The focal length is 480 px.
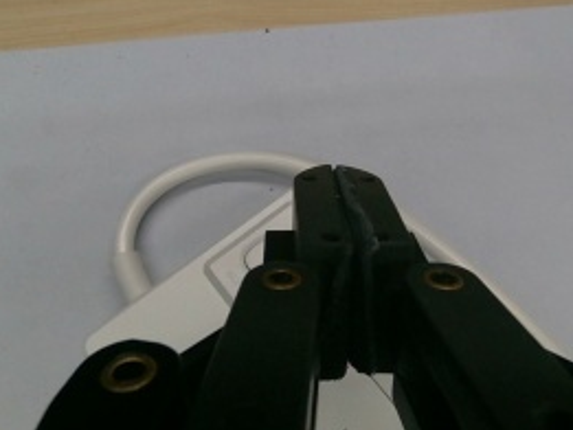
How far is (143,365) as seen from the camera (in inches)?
2.45

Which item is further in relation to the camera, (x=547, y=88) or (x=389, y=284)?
(x=547, y=88)

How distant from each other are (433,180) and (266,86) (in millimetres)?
82

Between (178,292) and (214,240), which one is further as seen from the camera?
(214,240)

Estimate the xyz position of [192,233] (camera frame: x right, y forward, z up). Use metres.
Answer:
(-0.036, 0.184, -0.007)

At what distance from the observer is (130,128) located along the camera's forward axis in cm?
19.9

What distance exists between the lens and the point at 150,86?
8.14 inches

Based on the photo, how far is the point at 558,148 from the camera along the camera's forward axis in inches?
7.86

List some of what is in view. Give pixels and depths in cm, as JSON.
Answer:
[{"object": "white power strip", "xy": [198, 299], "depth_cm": 15.1}]

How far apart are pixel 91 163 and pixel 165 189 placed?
3.5 cm

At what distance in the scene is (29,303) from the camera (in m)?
0.174

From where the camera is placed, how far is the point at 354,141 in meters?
0.199

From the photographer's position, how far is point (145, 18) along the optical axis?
24.6cm

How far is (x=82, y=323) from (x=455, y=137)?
0.164 m

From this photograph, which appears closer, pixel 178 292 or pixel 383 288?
pixel 383 288

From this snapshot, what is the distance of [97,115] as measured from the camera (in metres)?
0.201

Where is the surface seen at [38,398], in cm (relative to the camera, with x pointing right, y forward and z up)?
(-8.3, 16.3, -6.2)

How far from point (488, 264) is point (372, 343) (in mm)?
117
